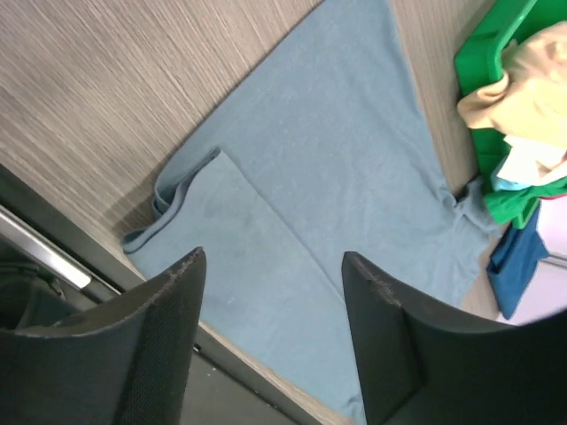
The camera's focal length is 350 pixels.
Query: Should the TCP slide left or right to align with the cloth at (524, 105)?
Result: right
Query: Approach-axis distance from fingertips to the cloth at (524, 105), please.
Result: approx. 29.7 cm
